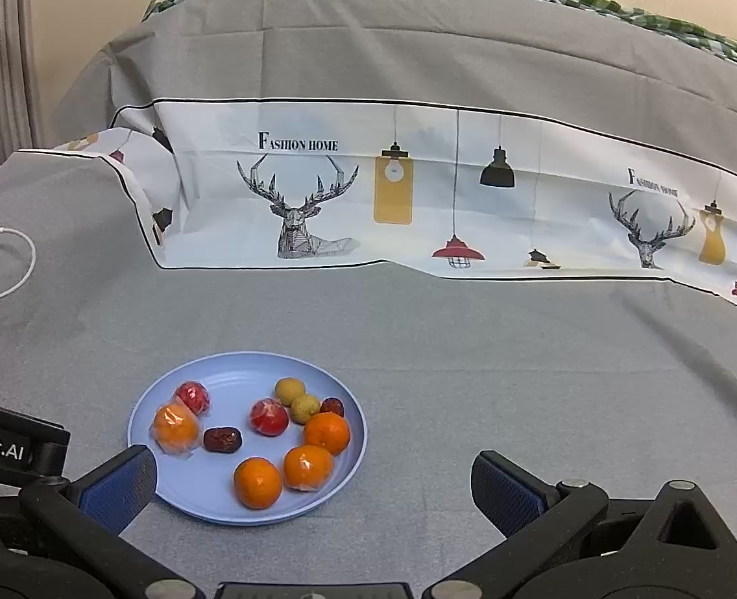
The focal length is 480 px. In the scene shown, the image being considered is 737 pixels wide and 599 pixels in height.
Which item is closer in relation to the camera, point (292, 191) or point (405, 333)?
point (405, 333)

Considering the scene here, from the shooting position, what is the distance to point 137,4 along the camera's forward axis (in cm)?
80.0

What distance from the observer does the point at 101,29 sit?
2.707ft

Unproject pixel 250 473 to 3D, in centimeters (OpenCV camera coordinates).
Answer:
(-8.3, 12.3, 32.2)

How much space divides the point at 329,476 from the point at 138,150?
55.5cm

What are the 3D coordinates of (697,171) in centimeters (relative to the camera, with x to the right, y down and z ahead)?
(60.2, -24.2, 71.2)

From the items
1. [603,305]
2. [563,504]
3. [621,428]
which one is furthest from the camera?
[603,305]

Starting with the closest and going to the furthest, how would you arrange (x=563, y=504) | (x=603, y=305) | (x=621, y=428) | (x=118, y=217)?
(x=563, y=504) < (x=621, y=428) < (x=118, y=217) < (x=603, y=305)

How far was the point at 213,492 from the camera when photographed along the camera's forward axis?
0.335 meters

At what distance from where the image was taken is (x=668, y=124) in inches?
27.45

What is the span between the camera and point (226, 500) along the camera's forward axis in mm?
330

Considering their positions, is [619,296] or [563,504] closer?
[563,504]

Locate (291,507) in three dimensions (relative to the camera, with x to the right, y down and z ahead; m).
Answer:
(-0.054, 0.152, 0.330)

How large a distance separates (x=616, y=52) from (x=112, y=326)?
865 millimetres

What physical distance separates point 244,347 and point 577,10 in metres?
0.781

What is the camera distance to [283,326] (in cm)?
54.9

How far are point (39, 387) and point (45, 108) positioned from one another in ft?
3.009

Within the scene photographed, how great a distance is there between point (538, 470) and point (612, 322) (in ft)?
1.028

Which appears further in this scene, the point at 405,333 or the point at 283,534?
the point at 405,333

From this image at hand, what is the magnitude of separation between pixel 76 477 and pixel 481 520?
12.57 inches

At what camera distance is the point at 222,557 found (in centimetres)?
29.0

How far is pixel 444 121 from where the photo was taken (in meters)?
0.720

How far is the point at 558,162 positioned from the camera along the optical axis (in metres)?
0.724
